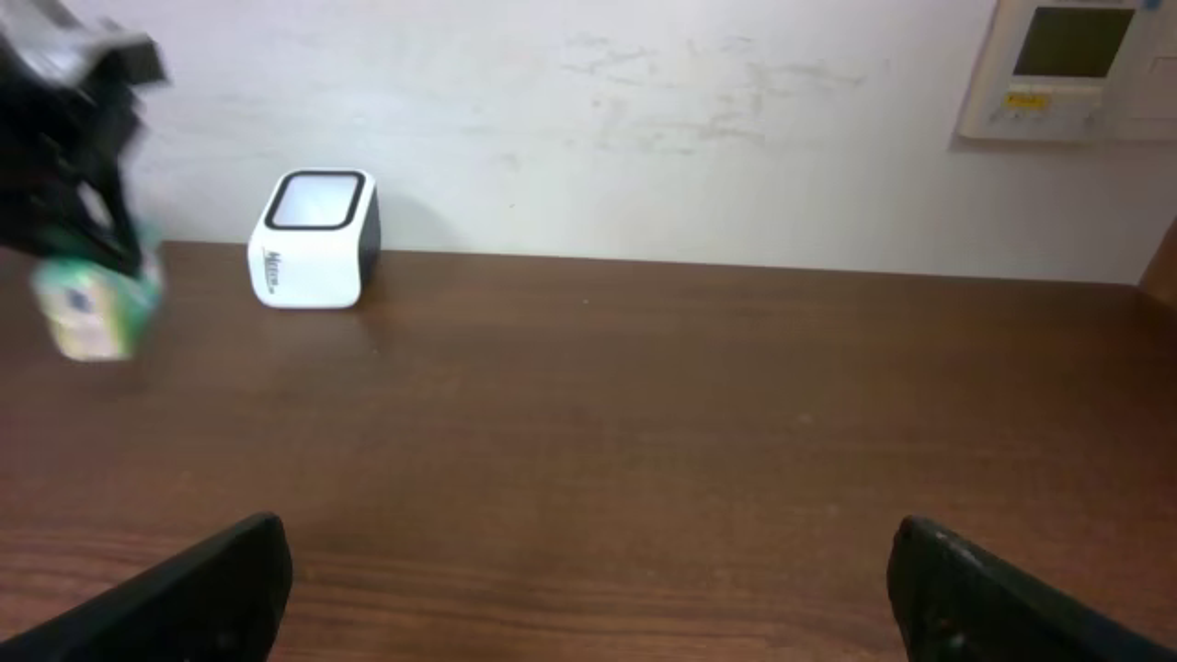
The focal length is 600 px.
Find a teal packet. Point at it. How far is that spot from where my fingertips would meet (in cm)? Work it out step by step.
Where the fingertips would meet: at (581, 547), depth ≈ 9.5 cm
Teal packet: at (100, 304), depth ≈ 33.2 cm
Ahead = object depth - fingertip depth = 33.2 - 9.5 = 23.7 cm
Right of the fingertips ≈ -27.1 cm
Down from the fingertips ≈ -4.9 cm
Total distance = sqrt(ahead^2 + right^2 + down^2) = sqrt(23.7^2 + (-27.1)^2 + (-4.9)^2) = 36.3 cm
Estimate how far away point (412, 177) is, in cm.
60.4
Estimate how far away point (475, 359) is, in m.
0.455
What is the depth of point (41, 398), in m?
0.394
